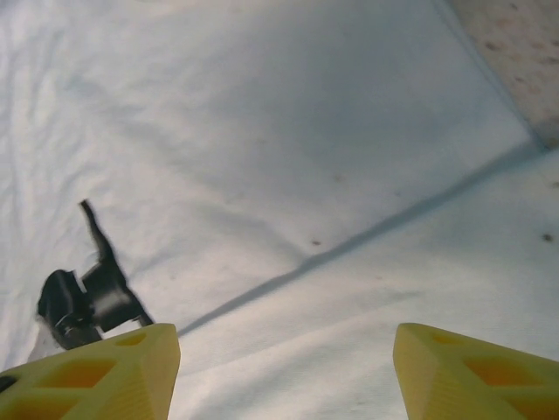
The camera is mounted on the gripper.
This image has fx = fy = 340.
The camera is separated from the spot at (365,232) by 0.135 meters.
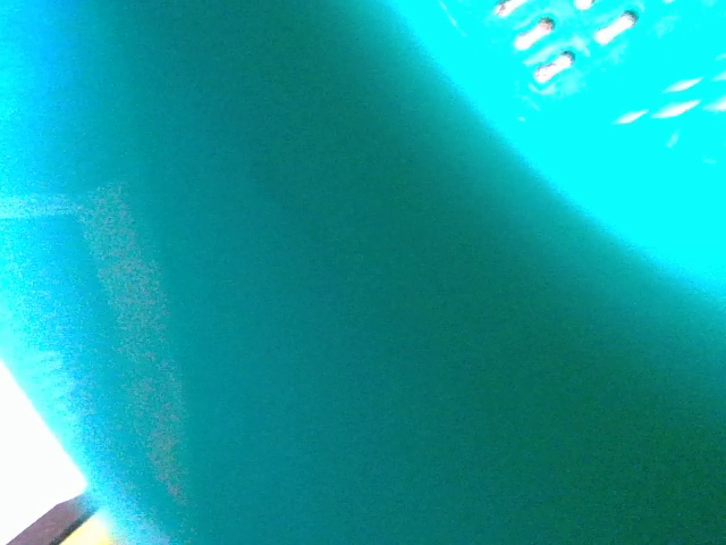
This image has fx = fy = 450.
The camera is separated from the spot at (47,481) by 0.138 meters.
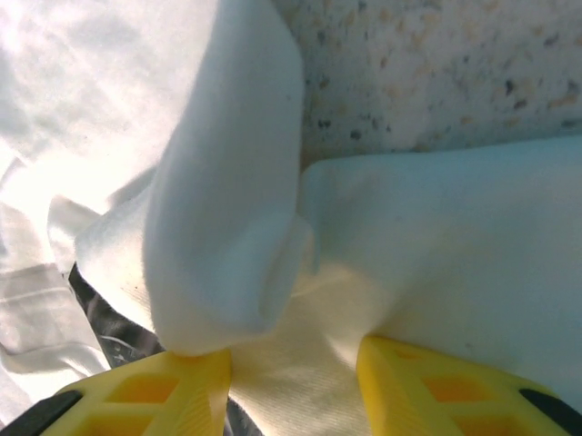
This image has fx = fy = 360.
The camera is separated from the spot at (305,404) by 0.101 meters.
